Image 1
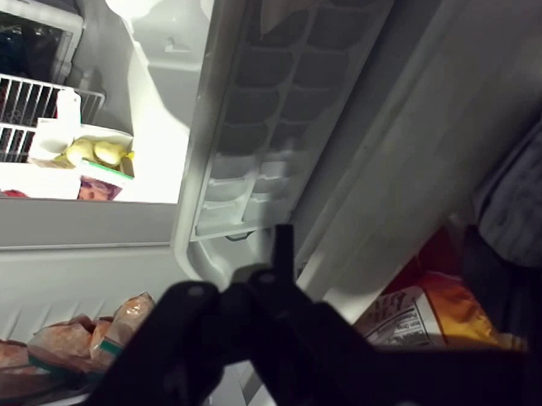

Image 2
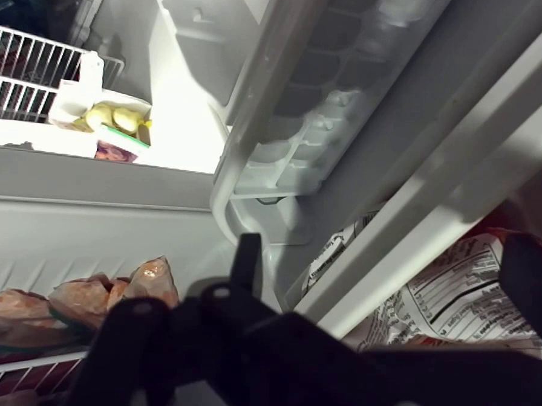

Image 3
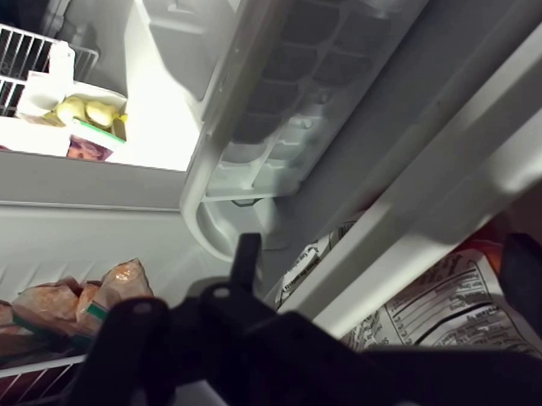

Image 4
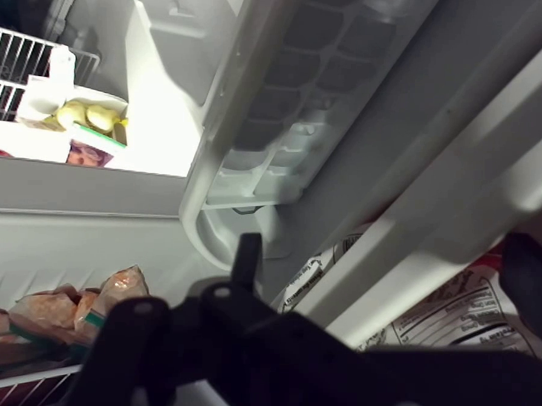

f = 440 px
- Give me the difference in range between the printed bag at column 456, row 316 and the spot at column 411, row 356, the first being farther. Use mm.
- The printed bag at column 456, row 316 is farther by 90 millimeters.
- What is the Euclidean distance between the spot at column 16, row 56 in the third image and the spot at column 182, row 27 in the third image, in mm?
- The distance is about 458 millimeters.
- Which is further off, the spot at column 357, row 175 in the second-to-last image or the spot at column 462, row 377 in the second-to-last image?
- Looks like the spot at column 357, row 175 in the second-to-last image.
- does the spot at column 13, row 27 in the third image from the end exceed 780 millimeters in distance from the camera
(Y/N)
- Y
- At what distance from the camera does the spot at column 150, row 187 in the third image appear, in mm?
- Maybe 582 millimeters.
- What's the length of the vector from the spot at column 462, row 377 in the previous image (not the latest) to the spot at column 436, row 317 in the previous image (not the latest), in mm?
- Roughly 113 millimeters in a straight line.
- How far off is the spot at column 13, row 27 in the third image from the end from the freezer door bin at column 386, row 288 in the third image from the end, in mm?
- I get 1224 millimeters.
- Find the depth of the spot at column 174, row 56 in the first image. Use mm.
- About 740 millimeters from the camera.
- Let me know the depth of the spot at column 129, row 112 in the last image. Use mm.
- 926 millimeters or so.
